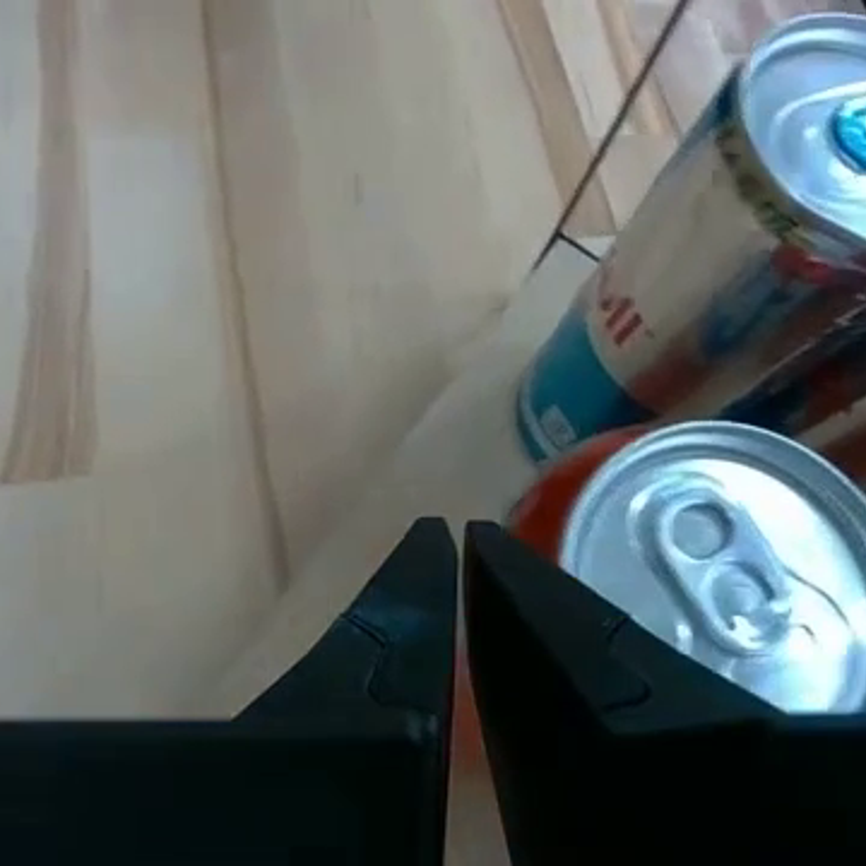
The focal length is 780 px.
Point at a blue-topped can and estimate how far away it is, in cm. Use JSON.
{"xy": [840, 188], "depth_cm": 12.8}
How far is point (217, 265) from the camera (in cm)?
30.8
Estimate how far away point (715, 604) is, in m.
0.110
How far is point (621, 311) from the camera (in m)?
0.174
